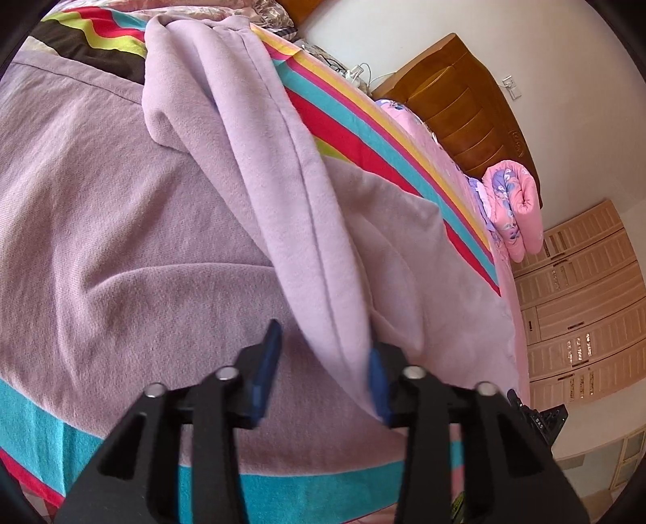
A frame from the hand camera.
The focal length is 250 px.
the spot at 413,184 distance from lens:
34 centimeters
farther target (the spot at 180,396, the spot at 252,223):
The spot at 252,223
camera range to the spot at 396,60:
104 centimeters
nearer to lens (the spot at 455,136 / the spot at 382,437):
The spot at 382,437
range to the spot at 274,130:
12 centimeters
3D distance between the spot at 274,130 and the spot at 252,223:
5 centimeters
